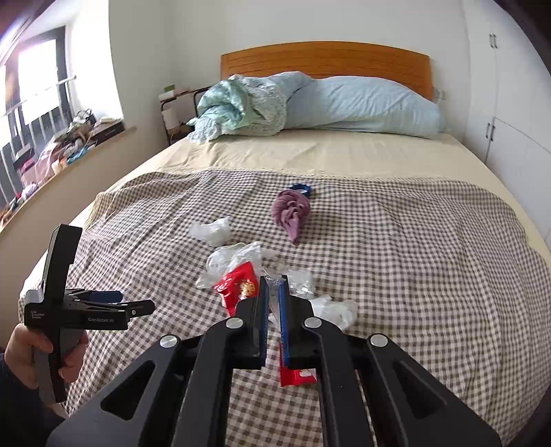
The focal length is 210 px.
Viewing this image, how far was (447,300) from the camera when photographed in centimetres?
23.9

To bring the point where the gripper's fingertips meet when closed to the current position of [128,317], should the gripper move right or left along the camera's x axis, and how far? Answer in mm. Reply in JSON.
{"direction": "left", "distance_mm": 140}

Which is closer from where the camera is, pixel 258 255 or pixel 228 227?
pixel 258 255

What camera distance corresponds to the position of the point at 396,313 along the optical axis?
0.817ft

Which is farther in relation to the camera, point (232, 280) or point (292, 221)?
point (292, 221)

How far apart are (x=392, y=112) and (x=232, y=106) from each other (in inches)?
29.70

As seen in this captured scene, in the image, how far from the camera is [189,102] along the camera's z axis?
4.706ft

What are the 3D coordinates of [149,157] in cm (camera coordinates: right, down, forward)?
(-108.8, -62.1, 155.3)

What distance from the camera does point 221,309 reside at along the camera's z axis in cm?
29.4

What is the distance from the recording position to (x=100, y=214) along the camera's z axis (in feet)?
1.782

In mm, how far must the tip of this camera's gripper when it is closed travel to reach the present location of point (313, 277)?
180

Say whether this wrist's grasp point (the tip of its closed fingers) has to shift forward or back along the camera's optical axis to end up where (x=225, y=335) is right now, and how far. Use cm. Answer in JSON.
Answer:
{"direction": "back", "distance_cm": 5.8}

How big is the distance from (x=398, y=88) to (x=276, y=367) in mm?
1224

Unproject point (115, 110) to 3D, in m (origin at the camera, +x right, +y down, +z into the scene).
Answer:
(-1.279, -0.953, 1.149)

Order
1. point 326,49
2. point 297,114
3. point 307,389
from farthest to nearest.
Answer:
1. point 326,49
2. point 297,114
3. point 307,389

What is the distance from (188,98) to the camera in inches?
55.78

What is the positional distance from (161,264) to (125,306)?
0.614 ft

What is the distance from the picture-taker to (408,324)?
0.757 ft

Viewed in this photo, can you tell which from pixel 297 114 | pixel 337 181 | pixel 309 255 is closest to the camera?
pixel 309 255

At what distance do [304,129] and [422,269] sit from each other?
90.4 cm

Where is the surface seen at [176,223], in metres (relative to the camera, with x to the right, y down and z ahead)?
(-0.221, -0.011, 0.445)

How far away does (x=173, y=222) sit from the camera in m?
0.450

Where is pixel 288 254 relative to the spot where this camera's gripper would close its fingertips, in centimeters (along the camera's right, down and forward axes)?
(2.4, 0.9, 24.3)

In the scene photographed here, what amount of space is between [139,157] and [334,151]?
156.9 centimetres

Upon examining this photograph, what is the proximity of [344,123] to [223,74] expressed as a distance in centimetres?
124.8

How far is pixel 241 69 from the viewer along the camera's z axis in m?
1.383

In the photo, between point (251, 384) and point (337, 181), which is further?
point (337, 181)
